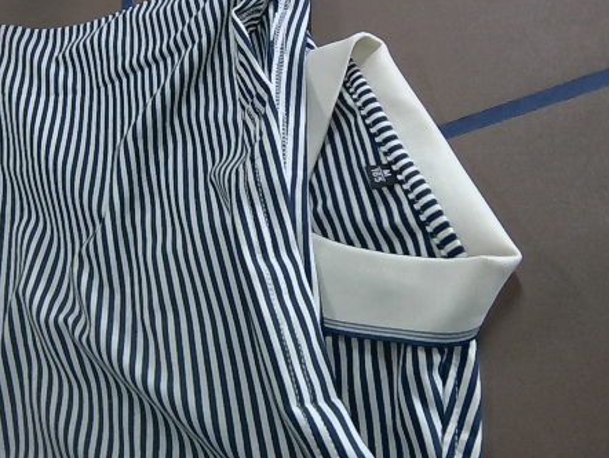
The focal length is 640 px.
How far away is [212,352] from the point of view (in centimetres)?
31.9

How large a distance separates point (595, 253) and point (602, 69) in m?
0.10

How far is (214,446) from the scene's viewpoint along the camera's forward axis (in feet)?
0.96

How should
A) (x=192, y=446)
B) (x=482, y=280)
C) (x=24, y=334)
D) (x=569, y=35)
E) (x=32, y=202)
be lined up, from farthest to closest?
(x=32, y=202)
(x=24, y=334)
(x=569, y=35)
(x=192, y=446)
(x=482, y=280)

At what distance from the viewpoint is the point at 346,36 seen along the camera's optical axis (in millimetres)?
387

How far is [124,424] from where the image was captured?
1.054ft

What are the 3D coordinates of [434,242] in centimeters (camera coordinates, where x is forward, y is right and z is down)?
(29.7, 6.1, 0.6)

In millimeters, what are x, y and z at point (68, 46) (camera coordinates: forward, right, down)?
(482, -180, -139)

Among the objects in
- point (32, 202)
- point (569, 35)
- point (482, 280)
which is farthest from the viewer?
point (32, 202)

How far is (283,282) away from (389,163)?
0.08 m

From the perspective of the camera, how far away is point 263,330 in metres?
0.29

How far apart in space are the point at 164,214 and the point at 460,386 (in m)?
0.19

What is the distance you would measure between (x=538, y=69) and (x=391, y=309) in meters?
0.15

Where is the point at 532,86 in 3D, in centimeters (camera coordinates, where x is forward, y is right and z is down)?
(32.4, 11.7, -7.3)

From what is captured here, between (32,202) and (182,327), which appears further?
(32,202)

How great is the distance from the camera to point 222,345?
0.32m

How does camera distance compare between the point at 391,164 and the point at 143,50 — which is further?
the point at 143,50

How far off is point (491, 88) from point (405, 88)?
44 mm

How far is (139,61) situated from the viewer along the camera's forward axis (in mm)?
436

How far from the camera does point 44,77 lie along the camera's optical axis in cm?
46.0

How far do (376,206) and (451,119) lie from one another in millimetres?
63

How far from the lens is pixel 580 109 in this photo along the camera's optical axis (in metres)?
0.31

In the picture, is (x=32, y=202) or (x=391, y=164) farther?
(x=32, y=202)
